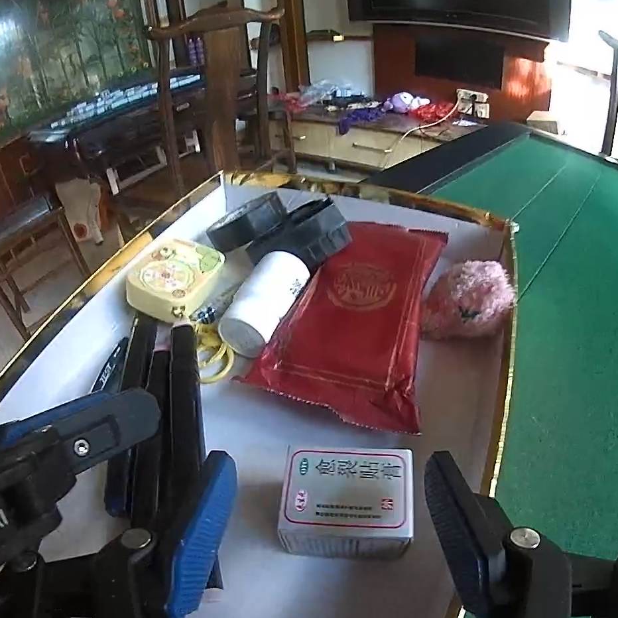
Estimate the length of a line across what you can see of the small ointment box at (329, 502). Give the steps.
Physical size ≈ 4.5 cm
Endpoints: (280, 502), (414, 503)
Size in the image = sqrt((414 - 280)^2 + (503 - 502)^2) = 134 px
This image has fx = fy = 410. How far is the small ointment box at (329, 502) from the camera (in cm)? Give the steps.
Depth = focal length * physical size / size in the image = 410 * 4.5 / 134 = 13.8 cm
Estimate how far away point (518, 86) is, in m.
1.638
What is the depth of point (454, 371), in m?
0.208
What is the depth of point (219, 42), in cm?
75.6
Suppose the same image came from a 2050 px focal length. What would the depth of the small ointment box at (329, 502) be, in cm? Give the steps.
Depth = focal length * physical size / size in the image = 2050 * 4.5 / 134 = 68.8 cm
